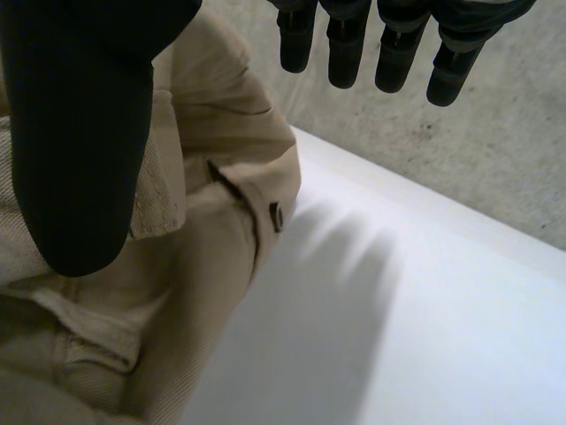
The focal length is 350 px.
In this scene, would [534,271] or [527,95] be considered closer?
[534,271]

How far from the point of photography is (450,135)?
476 millimetres

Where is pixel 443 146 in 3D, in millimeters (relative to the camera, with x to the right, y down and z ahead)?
(228, -88, 483)

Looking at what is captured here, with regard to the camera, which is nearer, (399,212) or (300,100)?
(399,212)

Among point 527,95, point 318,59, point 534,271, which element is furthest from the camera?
point 318,59

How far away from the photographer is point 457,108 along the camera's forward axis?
0.464 m

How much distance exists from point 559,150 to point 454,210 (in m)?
0.150

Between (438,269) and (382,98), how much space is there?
33.7 cm

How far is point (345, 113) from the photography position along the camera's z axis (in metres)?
0.532

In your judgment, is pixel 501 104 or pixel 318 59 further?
pixel 318 59

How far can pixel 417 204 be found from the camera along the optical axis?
1.260 feet

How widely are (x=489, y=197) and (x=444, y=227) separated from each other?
0.188 meters

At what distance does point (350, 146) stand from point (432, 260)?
32.3 cm

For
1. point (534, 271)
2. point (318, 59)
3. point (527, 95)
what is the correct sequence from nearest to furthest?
1. point (534, 271)
2. point (527, 95)
3. point (318, 59)

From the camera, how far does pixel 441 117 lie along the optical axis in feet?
1.559

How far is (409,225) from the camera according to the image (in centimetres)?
30.0

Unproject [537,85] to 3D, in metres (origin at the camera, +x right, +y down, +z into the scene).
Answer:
(0.314, -0.152, 0.421)

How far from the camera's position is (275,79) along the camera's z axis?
1.866 ft

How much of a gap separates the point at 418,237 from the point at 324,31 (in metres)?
0.376

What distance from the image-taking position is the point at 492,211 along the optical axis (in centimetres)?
47.5

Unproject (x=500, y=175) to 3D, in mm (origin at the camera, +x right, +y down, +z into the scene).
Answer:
(295, -45, 460)

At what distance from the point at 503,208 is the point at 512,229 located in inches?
1.33

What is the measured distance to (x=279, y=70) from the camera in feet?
1.841
